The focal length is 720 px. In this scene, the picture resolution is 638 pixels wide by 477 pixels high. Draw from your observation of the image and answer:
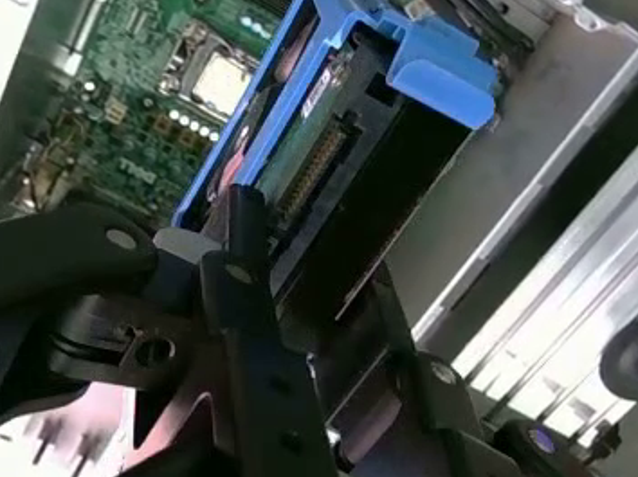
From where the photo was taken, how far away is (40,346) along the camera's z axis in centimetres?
10.0

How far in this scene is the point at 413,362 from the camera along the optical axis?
0.413ft

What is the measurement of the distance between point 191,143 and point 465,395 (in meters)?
0.379

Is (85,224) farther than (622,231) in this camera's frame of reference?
No

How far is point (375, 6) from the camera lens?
0.495 ft

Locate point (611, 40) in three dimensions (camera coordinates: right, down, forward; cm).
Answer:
(13.9, -9.4, 36.6)

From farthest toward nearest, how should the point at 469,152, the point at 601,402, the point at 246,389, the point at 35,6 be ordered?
the point at 601,402 → the point at 469,152 → the point at 35,6 → the point at 246,389

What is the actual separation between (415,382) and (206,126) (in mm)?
377

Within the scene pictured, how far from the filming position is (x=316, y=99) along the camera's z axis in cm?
14.9

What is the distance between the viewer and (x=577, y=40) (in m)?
0.434

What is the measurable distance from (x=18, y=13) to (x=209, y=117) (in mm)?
177

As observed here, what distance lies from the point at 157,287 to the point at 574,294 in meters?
0.511

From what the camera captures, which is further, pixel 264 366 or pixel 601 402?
pixel 601 402

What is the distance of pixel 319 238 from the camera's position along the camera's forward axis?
0.454ft

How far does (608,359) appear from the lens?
59.1cm

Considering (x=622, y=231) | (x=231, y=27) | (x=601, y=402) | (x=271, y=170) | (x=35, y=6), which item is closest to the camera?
(x=271, y=170)

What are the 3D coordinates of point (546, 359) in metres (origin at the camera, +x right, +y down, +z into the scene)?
(0.185, 0.099, 0.595)

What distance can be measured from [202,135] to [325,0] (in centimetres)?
31.7

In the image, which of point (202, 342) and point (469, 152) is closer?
point (202, 342)

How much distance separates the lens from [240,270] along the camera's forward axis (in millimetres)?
116

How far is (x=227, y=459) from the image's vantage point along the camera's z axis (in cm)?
7.9

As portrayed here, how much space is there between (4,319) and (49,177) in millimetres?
417

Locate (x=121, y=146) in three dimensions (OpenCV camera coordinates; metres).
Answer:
(-0.133, -0.062, 0.477)
